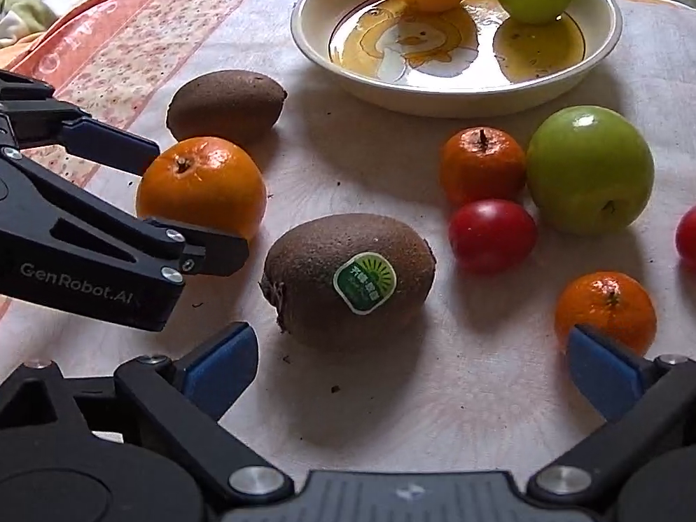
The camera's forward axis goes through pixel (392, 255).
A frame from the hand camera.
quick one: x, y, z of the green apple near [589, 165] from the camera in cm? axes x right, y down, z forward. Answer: (6.9, -1.5, 19.1)
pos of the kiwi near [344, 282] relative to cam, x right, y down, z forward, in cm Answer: (-2.0, 2.5, 16.8)
